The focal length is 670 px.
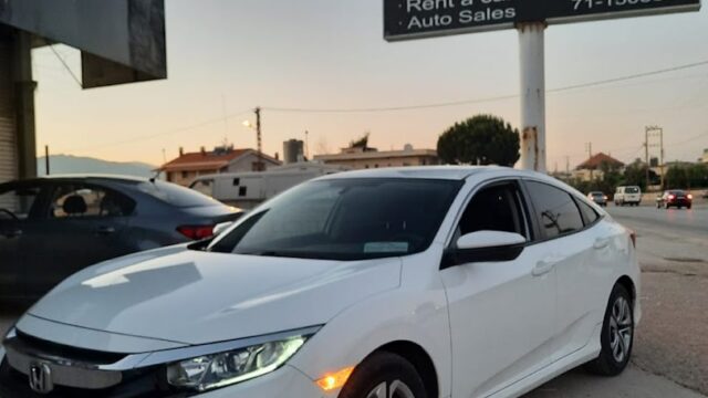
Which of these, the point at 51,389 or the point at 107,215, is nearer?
the point at 51,389

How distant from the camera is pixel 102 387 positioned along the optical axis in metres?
2.47

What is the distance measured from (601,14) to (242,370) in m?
15.6

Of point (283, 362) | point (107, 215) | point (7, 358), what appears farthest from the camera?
point (107, 215)

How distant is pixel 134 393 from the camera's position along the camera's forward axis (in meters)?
2.42

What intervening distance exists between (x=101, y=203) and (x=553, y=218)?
14.5 feet

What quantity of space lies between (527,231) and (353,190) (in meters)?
1.10

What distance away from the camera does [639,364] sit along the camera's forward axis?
5270 mm

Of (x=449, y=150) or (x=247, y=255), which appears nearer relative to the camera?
(x=247, y=255)

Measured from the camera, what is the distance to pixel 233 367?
248cm

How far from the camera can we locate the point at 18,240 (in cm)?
666

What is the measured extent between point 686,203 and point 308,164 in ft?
104

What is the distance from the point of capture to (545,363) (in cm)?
404

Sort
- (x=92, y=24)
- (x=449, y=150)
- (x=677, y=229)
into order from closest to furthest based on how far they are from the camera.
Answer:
1. (x=92, y=24)
2. (x=677, y=229)
3. (x=449, y=150)

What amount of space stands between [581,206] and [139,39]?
8.75m

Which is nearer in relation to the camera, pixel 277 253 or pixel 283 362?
pixel 283 362

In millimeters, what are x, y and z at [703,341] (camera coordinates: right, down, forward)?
(3048, 1241, 5859)

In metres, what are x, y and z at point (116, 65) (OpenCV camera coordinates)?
(-4.39, -2.47, 12.42)

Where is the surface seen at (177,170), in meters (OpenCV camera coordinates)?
(-18.97, -3.03, 72.12)

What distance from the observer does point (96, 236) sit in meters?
6.50

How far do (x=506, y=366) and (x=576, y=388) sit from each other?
51.1 inches

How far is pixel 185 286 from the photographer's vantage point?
9.71 feet

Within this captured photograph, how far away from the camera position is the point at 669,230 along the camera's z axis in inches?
832
